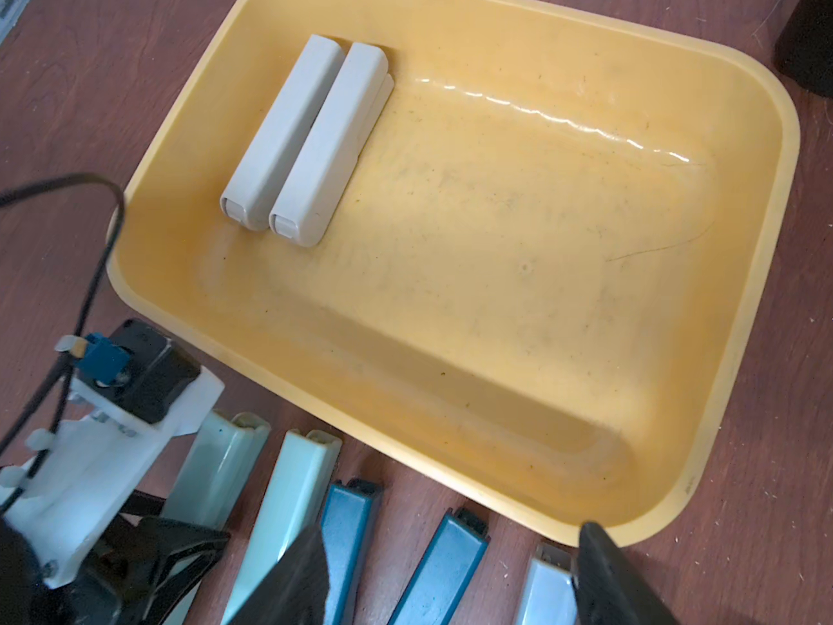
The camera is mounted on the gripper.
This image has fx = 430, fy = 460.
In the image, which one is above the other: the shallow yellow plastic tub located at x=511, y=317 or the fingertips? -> The shallow yellow plastic tub located at x=511, y=317.
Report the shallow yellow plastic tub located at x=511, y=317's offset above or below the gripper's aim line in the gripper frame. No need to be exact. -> Down 4 centimeters.
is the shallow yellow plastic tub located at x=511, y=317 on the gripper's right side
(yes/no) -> Yes.
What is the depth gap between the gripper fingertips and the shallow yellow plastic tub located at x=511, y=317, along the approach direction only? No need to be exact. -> Roughly 19 centimeters.
